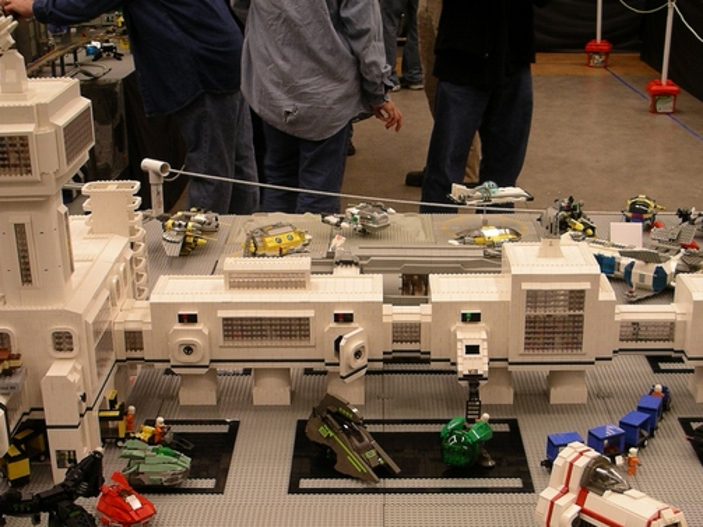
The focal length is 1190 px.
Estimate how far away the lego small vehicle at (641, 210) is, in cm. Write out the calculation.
Opposite edges: (623, 210), (654, 226)
Physical span ≈ 9.3 cm
Span in pixels = √((654 − 623)² + (226 − 210)²) = 35 px
Distance from the camera = focal length × physical span / span in pixels = 1190 × 9.3 / 35 = 316.2 cm
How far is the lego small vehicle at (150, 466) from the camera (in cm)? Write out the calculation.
Opposite edges: (119, 456), (188, 474)
Physical span ≈ 11.1 cm
Span in pixels = √((188 − 119)² + (474 − 456)²) = 71 px
Distance from the camera = focal length × physical span / span in pixels = 1190 × 11.1 / 71 = 186.0 cm
